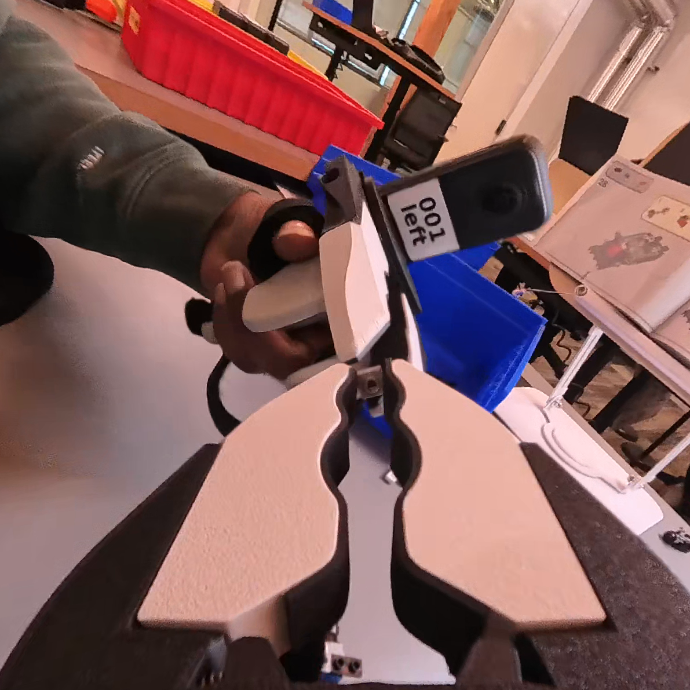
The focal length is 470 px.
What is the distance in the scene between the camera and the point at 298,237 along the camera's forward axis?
20.3 cm

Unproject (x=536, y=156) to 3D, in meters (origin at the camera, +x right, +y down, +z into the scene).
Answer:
(0.091, -0.085, 0.222)

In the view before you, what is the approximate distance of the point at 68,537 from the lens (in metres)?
0.220

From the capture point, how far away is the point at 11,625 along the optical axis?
18.2 centimetres

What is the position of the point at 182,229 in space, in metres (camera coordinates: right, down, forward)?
(-0.092, -0.064, 0.286)

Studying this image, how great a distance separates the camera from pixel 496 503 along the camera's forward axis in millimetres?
77

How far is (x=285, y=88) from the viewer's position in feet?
2.728

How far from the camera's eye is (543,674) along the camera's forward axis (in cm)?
5.2

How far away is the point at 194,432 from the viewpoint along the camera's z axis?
12.18 inches

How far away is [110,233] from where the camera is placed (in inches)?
12.00

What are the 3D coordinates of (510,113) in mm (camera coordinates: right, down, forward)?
(1809, -2408, 5191)

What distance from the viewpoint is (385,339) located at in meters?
0.186
